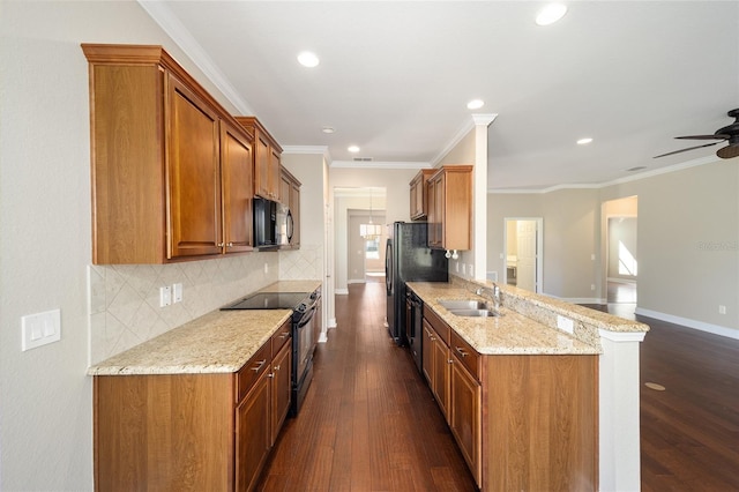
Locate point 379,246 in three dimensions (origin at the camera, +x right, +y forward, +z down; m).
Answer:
(0.43, 12.52, 0.03)

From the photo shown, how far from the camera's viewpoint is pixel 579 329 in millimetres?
1681

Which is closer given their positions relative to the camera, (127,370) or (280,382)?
(127,370)

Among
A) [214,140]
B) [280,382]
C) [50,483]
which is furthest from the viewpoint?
[280,382]

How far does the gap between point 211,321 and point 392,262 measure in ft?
8.96

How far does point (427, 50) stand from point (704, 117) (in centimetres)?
356

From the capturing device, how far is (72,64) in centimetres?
121

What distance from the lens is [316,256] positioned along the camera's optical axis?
413 centimetres

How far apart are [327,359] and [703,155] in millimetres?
6715

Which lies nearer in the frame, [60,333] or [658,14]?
[60,333]

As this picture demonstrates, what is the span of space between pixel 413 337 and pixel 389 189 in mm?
2602

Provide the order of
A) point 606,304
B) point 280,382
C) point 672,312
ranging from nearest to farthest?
point 280,382, point 672,312, point 606,304

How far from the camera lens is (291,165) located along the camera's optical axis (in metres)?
4.22

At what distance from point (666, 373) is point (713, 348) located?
1637 mm

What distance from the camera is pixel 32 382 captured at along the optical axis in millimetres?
1048

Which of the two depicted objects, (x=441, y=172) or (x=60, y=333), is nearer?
(x=60, y=333)

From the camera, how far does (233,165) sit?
1.96 m

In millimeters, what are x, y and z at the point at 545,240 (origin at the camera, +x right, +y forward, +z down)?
(4530, 7273, -134)

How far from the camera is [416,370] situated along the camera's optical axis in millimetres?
3316

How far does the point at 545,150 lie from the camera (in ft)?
14.4

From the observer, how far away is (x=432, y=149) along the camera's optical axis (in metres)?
4.20

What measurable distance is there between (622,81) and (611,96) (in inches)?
11.5

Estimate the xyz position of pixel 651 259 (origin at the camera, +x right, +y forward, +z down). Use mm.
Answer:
(5516, 5523, 259)
